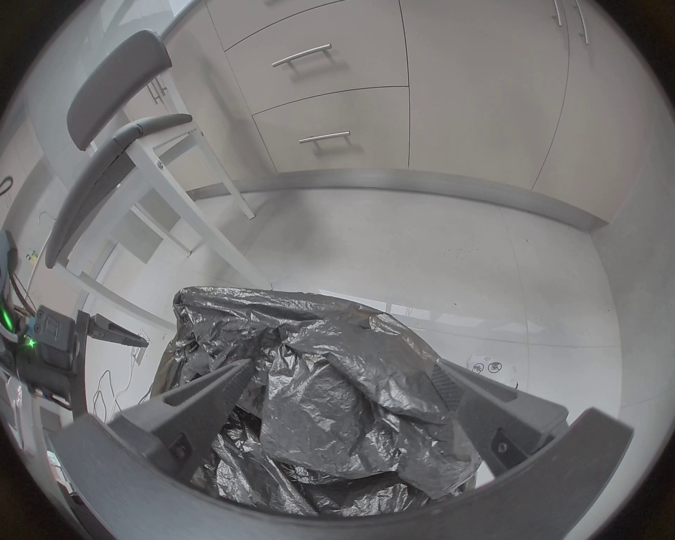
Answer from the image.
(1) Next: the surface at (321, 213) or the surface at (417, 155), which is closer to the camera?
Solution: The surface at (417, 155)
(2) Guess how far the surface at (459, 243) is from the lens. [mm]
Solution: About 430mm
(3) At what distance from the camera does the surface at (283, 129) appear, in mm?
Solution: About 458mm
(4) how far is it the surface at (417, 155) to the surface at (321, 213)
[mm]
Solution: About 345mm
